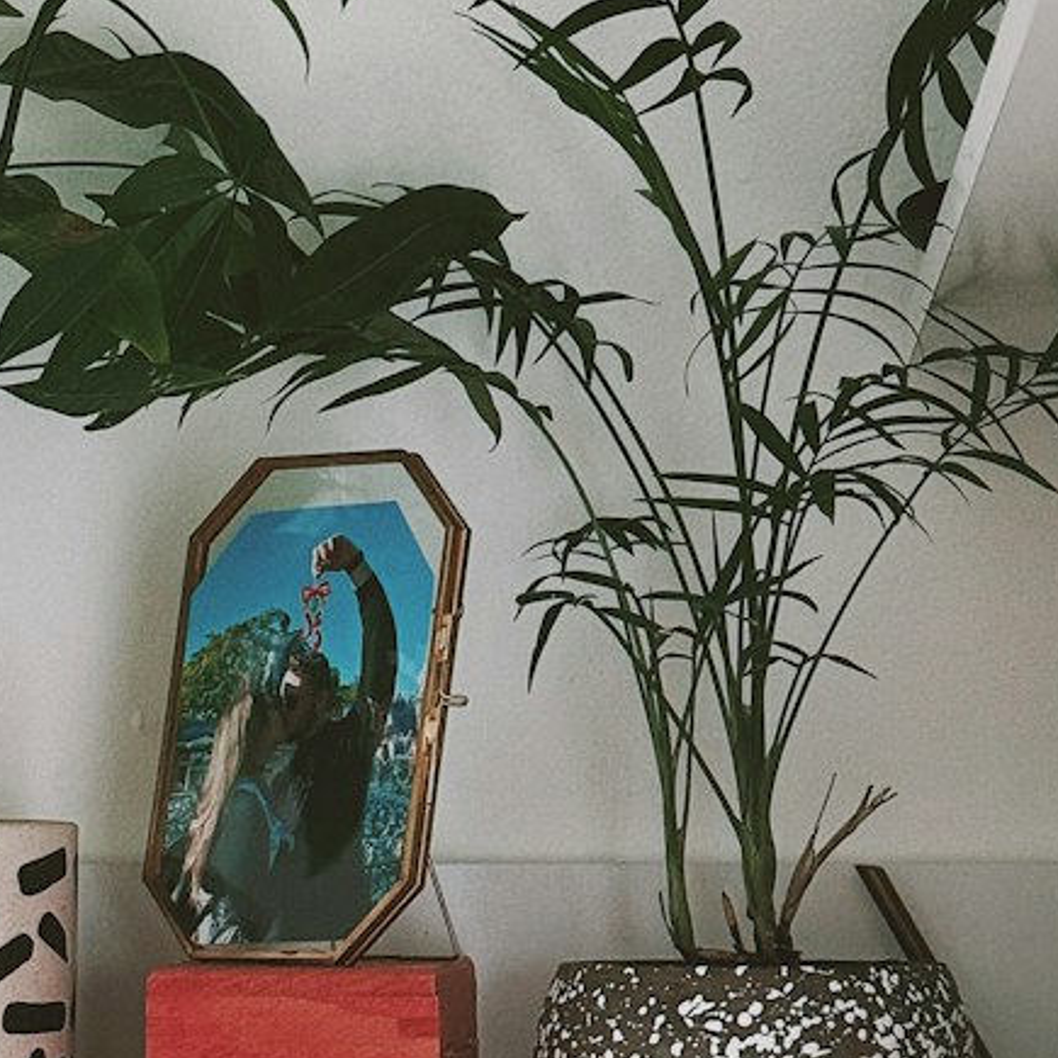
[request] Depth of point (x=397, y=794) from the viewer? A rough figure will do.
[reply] 4 feet
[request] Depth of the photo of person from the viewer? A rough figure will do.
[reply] 4 feet
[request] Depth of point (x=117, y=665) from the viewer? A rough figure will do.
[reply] 5 feet
